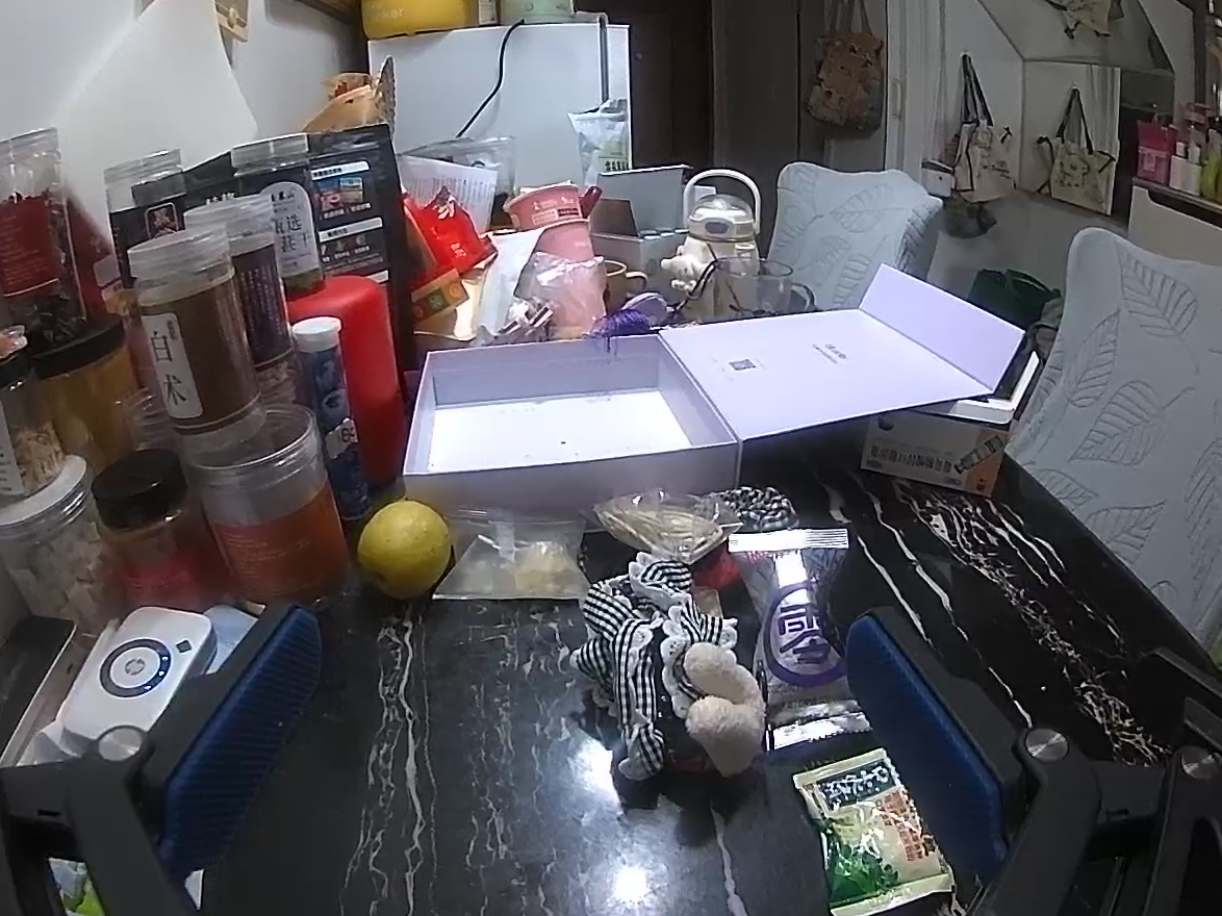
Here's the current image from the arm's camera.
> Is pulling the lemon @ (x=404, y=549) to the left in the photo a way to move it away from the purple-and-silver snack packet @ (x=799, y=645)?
yes
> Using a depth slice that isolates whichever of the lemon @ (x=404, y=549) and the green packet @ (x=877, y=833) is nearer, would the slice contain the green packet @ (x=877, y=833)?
yes
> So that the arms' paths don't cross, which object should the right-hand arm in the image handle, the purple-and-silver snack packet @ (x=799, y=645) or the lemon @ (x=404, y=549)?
the purple-and-silver snack packet
